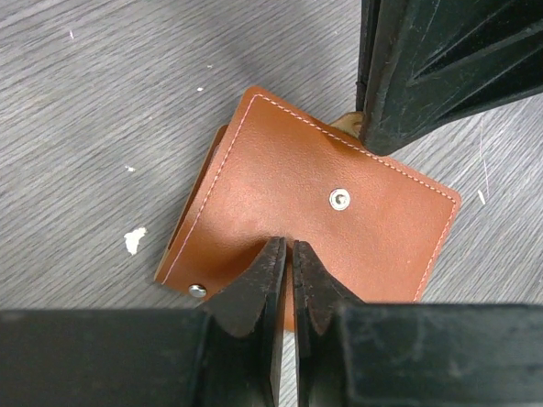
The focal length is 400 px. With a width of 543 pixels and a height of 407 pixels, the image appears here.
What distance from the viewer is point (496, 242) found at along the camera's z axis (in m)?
0.22

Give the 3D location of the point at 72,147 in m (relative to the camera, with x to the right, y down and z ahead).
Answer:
(-0.073, -0.021, 0.150)

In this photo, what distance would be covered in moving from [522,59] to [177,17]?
133 mm

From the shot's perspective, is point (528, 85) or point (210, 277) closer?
point (528, 85)

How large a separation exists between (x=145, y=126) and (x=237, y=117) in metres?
0.04

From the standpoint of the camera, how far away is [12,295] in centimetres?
13.8

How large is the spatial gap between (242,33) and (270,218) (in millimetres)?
89

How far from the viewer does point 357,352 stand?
0.03 m

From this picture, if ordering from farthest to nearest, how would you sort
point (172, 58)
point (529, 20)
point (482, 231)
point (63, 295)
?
point (482, 231) → point (172, 58) → point (63, 295) → point (529, 20)

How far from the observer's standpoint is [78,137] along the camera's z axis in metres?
0.15

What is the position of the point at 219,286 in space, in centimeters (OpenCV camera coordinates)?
(-1.9, 3.0, 14.7)

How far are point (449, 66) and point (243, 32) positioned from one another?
0.340 ft

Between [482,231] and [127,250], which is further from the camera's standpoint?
[482,231]

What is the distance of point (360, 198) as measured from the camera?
0.519ft

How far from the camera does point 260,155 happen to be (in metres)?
0.15

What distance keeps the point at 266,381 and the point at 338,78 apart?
157 millimetres

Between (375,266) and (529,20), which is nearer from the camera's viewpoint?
(529,20)

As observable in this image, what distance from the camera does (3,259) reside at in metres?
0.14

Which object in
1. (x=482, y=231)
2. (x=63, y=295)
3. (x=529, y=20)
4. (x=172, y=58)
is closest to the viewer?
(x=529, y=20)

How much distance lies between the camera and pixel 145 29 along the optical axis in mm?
165

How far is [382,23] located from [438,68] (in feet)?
0.07

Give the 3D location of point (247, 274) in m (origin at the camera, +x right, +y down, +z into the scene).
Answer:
(-0.006, 0.019, 0.107)

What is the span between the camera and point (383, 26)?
102 mm
